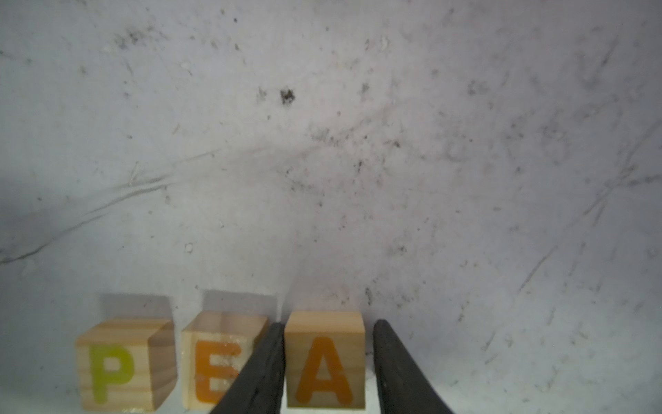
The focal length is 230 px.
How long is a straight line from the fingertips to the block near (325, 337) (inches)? About 0.3 inches
